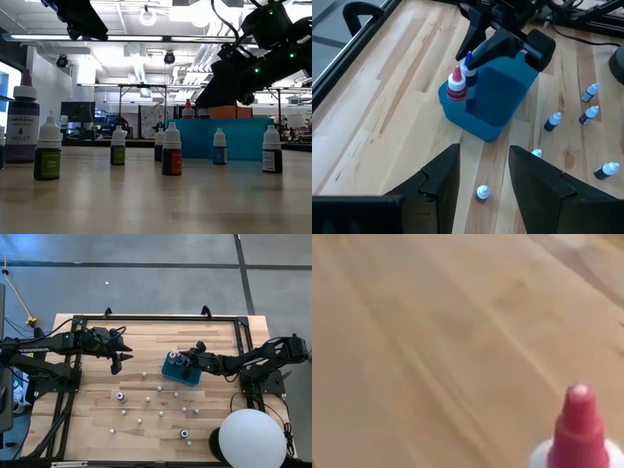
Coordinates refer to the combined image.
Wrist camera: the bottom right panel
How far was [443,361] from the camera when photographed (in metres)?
0.34

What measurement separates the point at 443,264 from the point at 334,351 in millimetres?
131

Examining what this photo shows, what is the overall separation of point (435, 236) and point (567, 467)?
413mm

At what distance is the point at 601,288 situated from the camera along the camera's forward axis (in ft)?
1.29

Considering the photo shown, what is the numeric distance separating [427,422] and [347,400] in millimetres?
53

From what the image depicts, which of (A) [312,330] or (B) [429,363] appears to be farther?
(A) [312,330]

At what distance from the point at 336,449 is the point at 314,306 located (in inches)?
6.19

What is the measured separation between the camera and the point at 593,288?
15.51 inches

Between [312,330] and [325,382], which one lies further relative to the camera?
[312,330]

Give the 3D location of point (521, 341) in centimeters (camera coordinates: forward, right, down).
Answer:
(34.6, 3.6, -0.6)

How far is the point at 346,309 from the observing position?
1.321ft

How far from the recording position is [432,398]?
12.13 inches

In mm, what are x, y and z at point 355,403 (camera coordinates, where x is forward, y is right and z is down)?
(312, -62, 31)

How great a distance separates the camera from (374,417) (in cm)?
30.1

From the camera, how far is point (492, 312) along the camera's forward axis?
1.246ft

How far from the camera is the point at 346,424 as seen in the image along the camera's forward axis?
0.30m

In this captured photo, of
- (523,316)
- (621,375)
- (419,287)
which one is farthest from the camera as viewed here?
(419,287)
